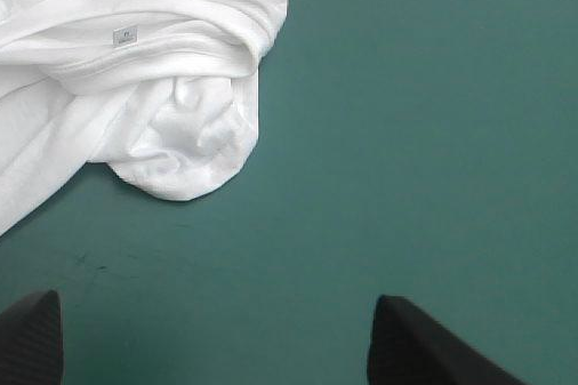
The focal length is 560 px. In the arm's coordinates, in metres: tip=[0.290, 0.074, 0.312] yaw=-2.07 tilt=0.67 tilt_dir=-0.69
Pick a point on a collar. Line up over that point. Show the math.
Collar: at (126, 34)
Spot straight below the gripper: (151, 347)
Gap right in the image: about -0.028 m
Gap up in the image: about 0.189 m
Image right, in the arm's axes = (cos(yaw), sin(yaw)) = (cos(-2.07), sin(-2.07)) = (-0.479, -0.878)
Image up, in the arm's axes = (-sin(yaw), cos(yaw)) = (0.878, -0.479)
Move = gap right * image right + gap up * image up = -0.028 * (-0.479, -0.878) + 0.189 * (0.878, -0.479) = (0.179, -0.066) m
New position = tip + move = (0.290, 0.074) + (0.179, -0.066) = (0.469, 0.008) m
Length of the move = sqrt(0.179^2 + (-0.066)^2) = 0.191 m
Lined up before the move (within 0.02 m)? 0.191 >= 0.02, so no
